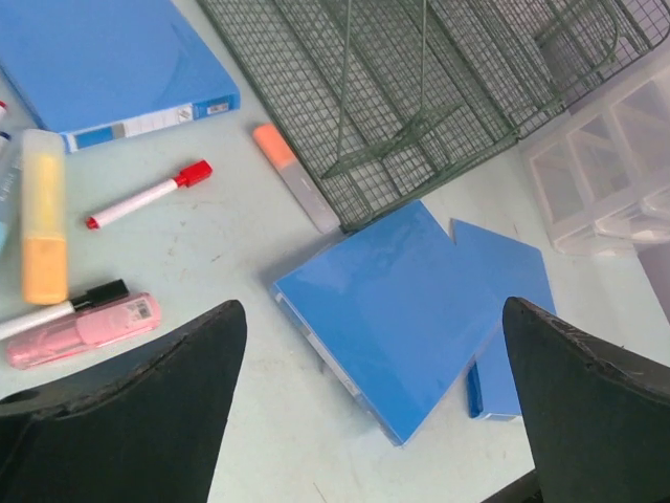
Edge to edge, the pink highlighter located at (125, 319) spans 2.4 centimetres.
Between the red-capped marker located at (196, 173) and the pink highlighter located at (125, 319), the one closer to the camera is the pink highlighter.
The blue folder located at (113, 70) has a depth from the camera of 35.8 centimetres.
